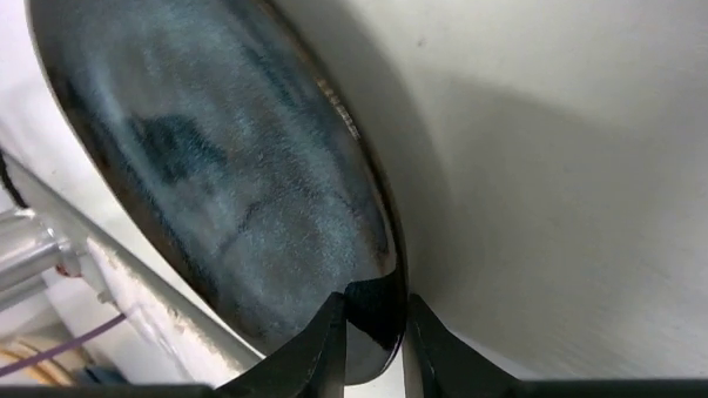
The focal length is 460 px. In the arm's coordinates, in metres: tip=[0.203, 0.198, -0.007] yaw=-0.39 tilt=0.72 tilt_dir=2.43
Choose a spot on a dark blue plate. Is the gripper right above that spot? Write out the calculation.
Dark blue plate: pixel (217, 132)
Going straight down, the gripper lands at: (375, 301)
Offset right in the image ≈ -0.064 m
Offset up in the image ≈ 0.043 m
Image right, in the arm's axes = (cos(yaw), sin(yaw)) = (cos(-0.39), sin(-0.39)) = (0.925, -0.380)
Image up, in the arm's axes = (-sin(yaw), cos(yaw)) = (0.380, 0.925)
Move = offset right × image right + offset up × image up = -0.064 × (0.925, -0.380) + 0.043 × (0.380, 0.925) = (-0.043, 0.064) m
Target = tip + move = (0.203, 0.198) + (-0.043, 0.064) = (0.160, 0.262) m
Distance to move = √((-0.043)² + 0.064²) = 0.077 m
Lined up (within 0.02 m)? 0.077 ≥ 0.02, so no
